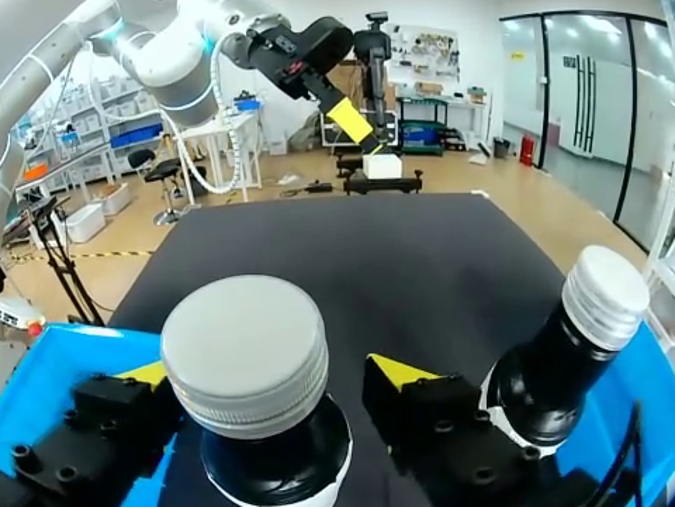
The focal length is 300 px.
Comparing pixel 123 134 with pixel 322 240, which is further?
pixel 123 134

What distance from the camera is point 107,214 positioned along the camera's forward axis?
229.8 cm

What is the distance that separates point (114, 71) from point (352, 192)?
3.859 m

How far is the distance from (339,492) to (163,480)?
0.463 feet

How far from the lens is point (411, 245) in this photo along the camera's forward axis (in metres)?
0.458

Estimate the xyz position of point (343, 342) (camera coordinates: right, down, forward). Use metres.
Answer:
(0.008, 0.093, 0.301)

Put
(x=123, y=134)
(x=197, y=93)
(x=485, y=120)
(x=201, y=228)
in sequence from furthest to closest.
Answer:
(x=485, y=120)
(x=123, y=134)
(x=201, y=228)
(x=197, y=93)

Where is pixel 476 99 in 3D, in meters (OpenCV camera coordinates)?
(2.216, -2.311, 3.770)

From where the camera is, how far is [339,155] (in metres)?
3.130

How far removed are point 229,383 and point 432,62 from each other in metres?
4.677

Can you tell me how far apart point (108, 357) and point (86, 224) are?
262.6 centimetres

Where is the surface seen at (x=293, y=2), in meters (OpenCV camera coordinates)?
(-0.417, -3.359, 2.889)

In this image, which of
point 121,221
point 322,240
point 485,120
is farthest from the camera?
point 485,120

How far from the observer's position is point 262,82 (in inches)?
133.96

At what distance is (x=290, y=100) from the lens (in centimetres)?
356.8

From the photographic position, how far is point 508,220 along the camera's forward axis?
1.748 ft

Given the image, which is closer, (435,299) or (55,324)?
(55,324)

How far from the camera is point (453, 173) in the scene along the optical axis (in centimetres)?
300.6

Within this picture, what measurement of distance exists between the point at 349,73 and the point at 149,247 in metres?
2.958

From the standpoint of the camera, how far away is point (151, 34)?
14.29 inches

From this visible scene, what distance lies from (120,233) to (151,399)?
104.76 inches

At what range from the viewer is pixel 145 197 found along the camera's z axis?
2.647m
